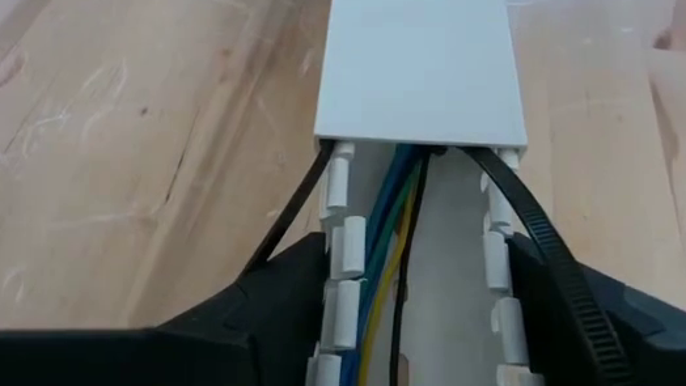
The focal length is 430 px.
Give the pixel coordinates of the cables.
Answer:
[388, 227]

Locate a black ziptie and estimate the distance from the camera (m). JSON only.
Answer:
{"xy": [538, 232], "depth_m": 0.080}

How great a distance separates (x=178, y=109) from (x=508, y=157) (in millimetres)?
131

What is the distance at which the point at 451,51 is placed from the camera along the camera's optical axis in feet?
0.367

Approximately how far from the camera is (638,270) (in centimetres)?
14.6

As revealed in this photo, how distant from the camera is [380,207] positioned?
120mm

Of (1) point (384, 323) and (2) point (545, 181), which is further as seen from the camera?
(2) point (545, 181)

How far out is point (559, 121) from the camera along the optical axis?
0.573 feet

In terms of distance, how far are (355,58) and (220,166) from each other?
0.243ft

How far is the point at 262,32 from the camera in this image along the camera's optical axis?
0.634 ft

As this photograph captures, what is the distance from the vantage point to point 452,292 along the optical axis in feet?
0.466

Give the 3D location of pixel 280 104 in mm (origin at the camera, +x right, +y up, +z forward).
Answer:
(-25, 37, 175)

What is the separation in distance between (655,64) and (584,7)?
45 millimetres

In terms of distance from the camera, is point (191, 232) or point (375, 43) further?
point (191, 232)

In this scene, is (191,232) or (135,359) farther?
(191,232)

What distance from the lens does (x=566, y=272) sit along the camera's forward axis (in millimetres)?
71

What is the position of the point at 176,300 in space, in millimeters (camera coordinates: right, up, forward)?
(-53, -34, 139)

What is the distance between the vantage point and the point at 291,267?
3.33 inches

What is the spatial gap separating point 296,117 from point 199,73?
47 mm
